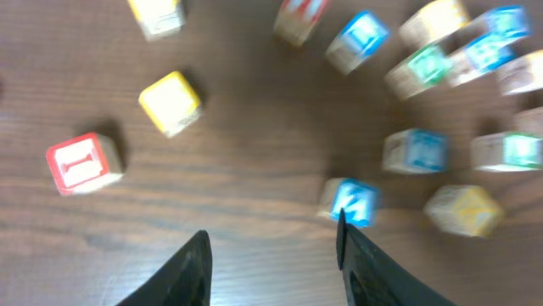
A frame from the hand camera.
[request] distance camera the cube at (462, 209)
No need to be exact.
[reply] About 22 cm
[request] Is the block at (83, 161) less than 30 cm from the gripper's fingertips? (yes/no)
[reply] Yes
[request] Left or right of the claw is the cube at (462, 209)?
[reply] Right
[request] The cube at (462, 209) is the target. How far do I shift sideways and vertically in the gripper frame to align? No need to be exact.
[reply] Right by 15 cm and down by 6 cm
